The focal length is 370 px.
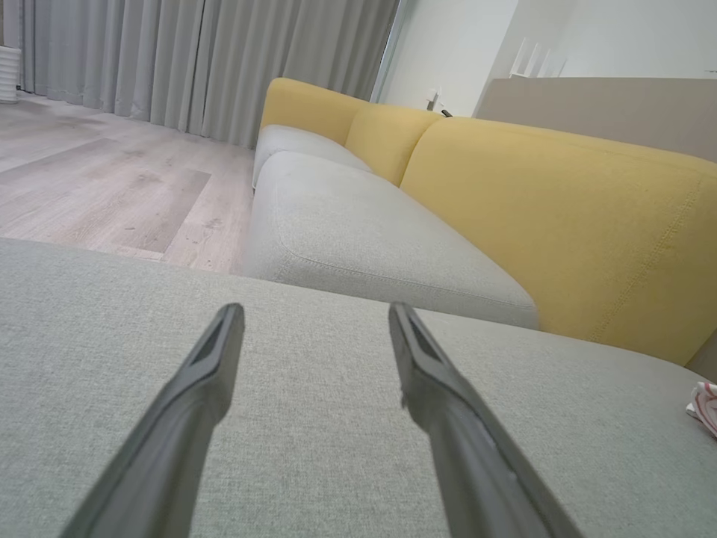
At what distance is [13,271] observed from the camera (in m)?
0.264

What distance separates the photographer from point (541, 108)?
1421 mm

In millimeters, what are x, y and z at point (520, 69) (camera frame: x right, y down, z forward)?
(713, -889, 1724)

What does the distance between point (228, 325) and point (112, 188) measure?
1.743m

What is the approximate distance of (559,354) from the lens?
44.8 cm

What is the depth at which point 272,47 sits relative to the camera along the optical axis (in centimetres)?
310.7

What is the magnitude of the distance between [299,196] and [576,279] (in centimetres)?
60.4

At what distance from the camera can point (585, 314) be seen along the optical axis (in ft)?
2.442

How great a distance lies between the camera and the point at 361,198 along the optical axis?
986mm

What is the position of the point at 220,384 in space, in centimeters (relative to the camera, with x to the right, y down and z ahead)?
(-3.0, 2.5, 7.6)

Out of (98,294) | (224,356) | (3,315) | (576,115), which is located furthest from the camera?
(576,115)

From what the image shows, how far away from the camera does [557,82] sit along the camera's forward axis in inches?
54.04

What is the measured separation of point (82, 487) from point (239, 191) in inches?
78.69

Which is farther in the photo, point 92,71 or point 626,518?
point 92,71

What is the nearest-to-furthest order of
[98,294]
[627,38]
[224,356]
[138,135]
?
[224,356]
[98,294]
[627,38]
[138,135]

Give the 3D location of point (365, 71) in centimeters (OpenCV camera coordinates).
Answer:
(5.6, -179.0, 338.0)

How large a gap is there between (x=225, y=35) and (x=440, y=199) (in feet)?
9.078

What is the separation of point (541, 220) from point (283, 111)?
2.351 m

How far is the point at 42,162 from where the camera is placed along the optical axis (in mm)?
1462

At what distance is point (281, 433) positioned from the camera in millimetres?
204

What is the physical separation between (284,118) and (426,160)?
1.661 meters

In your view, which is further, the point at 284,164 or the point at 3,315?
the point at 284,164
